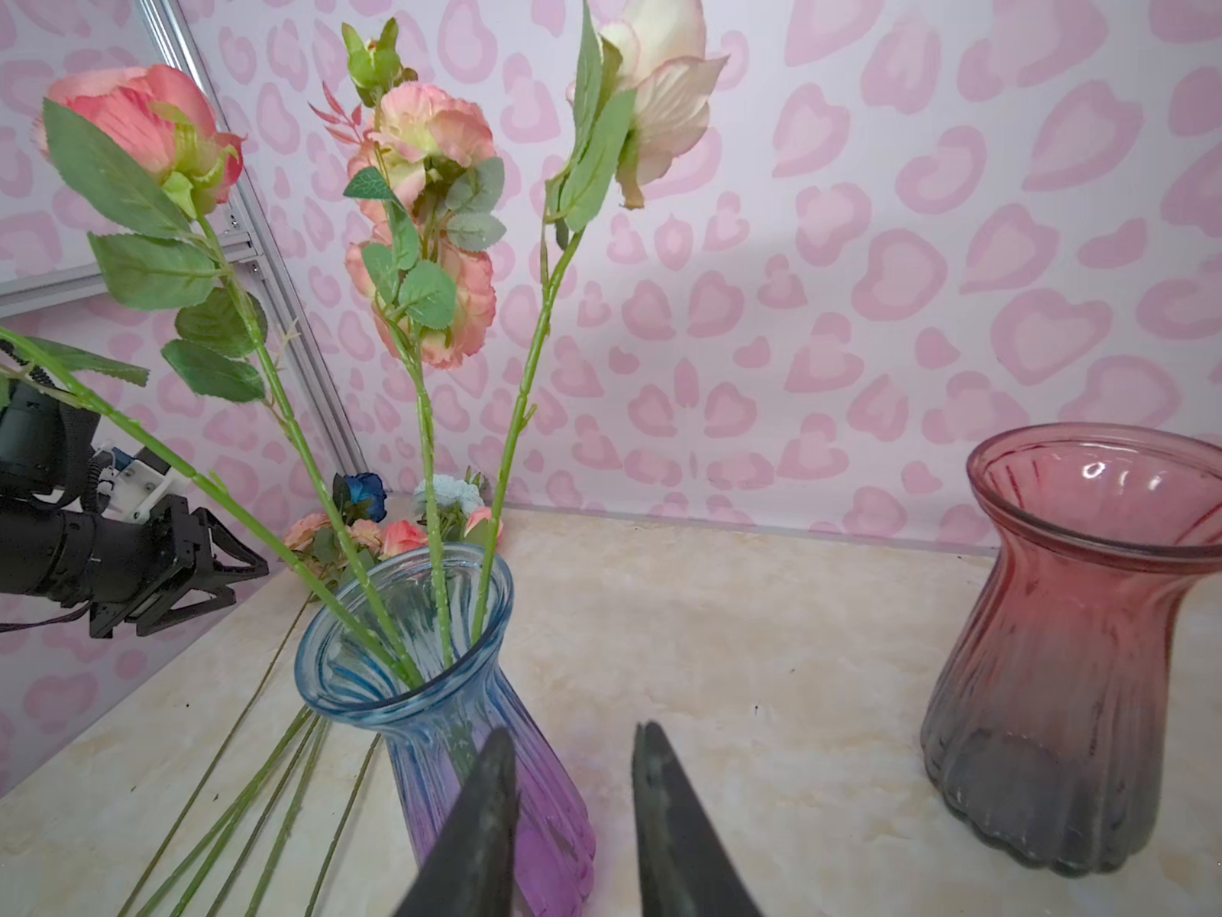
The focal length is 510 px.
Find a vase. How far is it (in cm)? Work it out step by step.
Pixel: (1123, 510)
Opposite edges: (972, 825), (1162, 433)
Size in the image = √((1162 − 972)² + (825 − 433)²) = 436 px
Actual size ≈ 22.2 cm
Depth = focal length × actual size ÷ size in the image = 510 × 22.2 ÷ 436 = 26.0 cm
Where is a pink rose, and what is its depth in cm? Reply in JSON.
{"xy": [130, 100], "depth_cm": 24.2}
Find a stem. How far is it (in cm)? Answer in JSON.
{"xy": [28, 348], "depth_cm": 19.4}
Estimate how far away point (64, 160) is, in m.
0.209
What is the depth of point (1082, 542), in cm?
19.7
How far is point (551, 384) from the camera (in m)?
0.656
